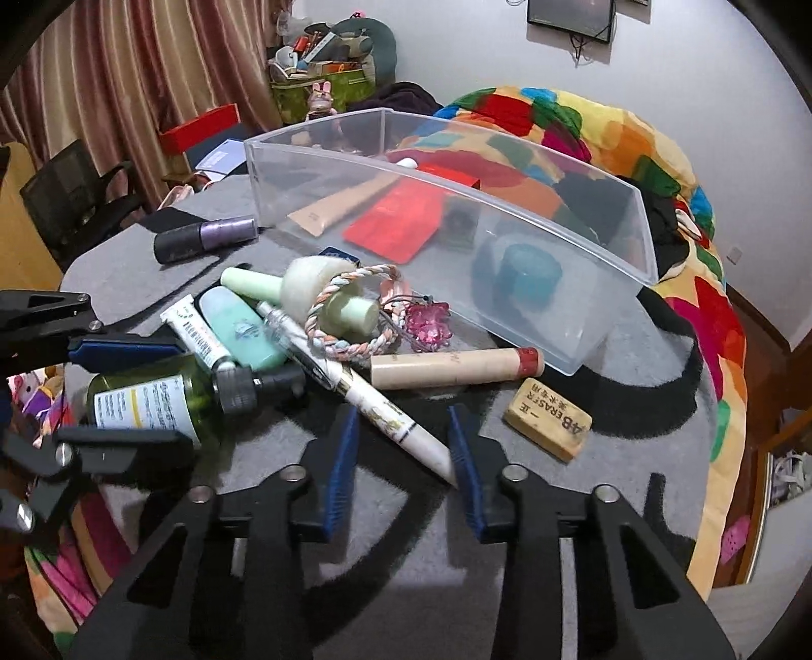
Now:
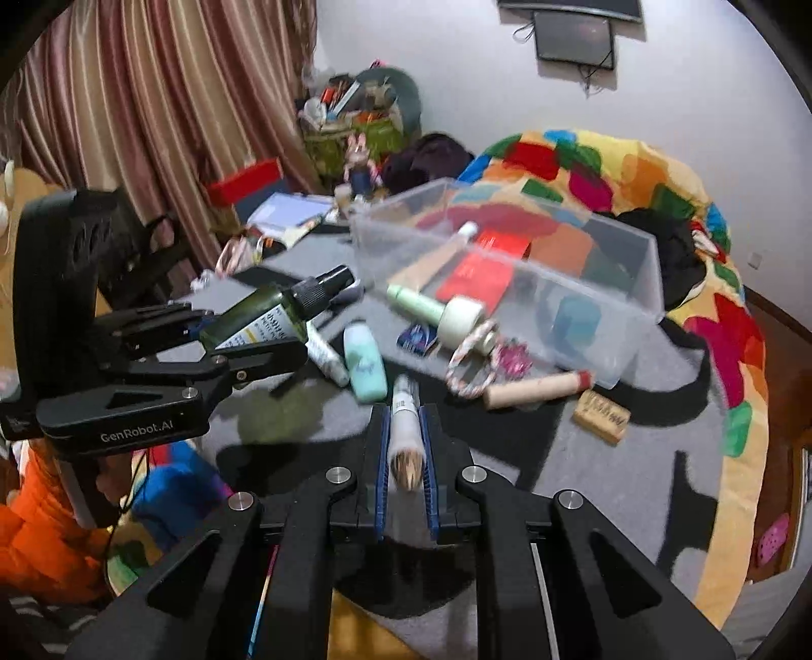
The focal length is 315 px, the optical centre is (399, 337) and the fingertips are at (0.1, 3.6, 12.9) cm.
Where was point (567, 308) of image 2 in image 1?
[515, 259]
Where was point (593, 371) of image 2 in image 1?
[544, 350]
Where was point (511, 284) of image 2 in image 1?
[442, 222]
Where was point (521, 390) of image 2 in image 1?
[423, 367]
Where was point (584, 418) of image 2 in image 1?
[522, 419]
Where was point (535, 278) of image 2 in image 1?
[476, 212]
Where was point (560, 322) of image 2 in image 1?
[504, 277]
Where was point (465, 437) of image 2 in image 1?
[325, 430]
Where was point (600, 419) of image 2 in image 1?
[547, 423]
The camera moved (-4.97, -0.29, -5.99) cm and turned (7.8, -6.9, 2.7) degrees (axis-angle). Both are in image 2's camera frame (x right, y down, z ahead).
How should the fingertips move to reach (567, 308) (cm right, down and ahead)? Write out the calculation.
Same point in image 1: (515, 259)
Lens distortion: too large to triangulate
Estimated depth ~ 18.4 cm
Right of the camera ~ 11.0 cm
Down from the camera ~ -1.9 cm
From the fingertips = (right, down, depth) - fingertips = (11.0, -1.9, 18.4) - (0.1, 3.6, 12.9) = (10.9, -5.5, 5.5) cm
If I closed now, would that point be between the fingertips? no
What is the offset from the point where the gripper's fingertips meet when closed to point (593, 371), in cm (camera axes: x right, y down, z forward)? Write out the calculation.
Same point in image 1: (544, 350)
Lens distortion: too large to triangulate
Estimated depth ~ 19.7 cm
Right of the camera ~ 14.2 cm
Down from the camera ~ 2.5 cm
From the fingertips = (right, down, depth) - fingertips = (14.2, 2.5, 19.7) - (0.1, 3.6, 12.9) = (14.1, -1.1, 6.8) cm
If I closed now, would that point be between the fingertips? no
